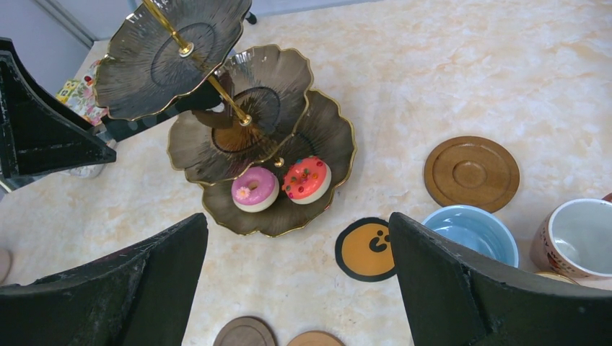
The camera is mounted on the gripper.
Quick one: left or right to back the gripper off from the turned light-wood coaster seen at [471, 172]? left
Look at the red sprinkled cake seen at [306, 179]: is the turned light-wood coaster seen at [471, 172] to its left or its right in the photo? right
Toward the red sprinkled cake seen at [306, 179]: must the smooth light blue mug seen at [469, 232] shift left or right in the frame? left
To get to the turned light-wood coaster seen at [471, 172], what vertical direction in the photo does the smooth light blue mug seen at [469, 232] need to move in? up
